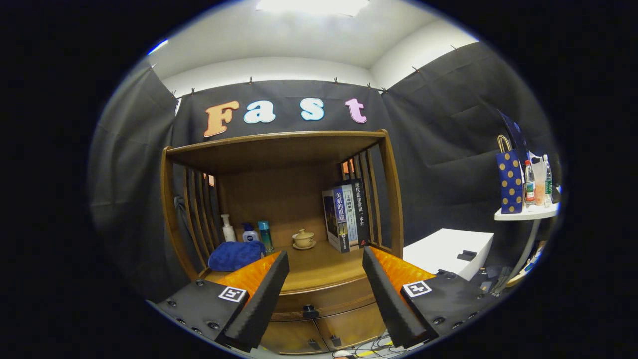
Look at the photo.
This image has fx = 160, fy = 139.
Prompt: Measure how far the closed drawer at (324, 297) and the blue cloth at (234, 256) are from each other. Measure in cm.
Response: I'd say 30.7 cm.

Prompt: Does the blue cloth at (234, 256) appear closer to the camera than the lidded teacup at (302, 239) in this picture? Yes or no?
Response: Yes

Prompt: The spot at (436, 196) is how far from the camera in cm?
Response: Somewhere near 109.2 cm.

